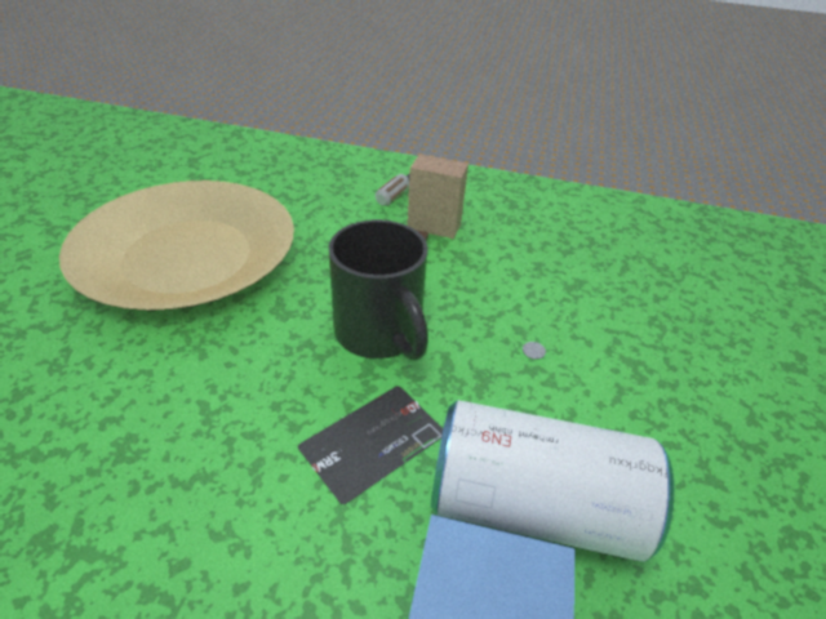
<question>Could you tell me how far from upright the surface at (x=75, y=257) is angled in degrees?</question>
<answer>60</answer>
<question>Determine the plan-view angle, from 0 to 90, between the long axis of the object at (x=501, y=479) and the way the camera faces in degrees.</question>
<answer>81</answer>
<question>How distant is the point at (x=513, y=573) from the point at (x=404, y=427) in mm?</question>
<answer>130</answer>
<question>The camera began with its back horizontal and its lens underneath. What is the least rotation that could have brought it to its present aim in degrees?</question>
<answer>48</answer>
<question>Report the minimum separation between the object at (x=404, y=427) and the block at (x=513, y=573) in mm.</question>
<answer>51</answer>
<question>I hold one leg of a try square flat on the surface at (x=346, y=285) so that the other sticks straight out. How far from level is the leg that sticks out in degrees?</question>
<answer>0</answer>
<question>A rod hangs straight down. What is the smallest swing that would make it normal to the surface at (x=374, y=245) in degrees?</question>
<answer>90</answer>
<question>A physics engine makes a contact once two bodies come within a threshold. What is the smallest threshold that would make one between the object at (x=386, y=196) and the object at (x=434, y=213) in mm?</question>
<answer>26</answer>
